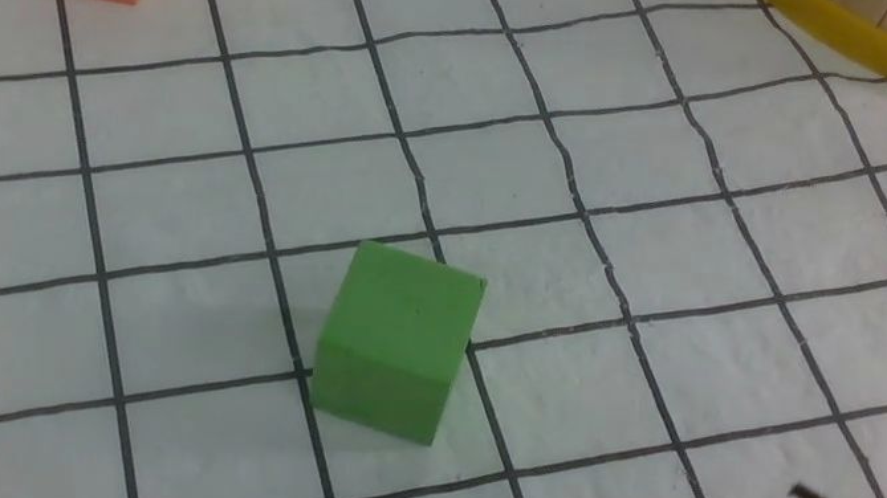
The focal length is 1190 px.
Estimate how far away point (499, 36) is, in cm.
39.7
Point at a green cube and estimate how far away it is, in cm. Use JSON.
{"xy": [407, 305], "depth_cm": 29.4}
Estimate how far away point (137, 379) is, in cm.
31.3
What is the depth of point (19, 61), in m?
0.37
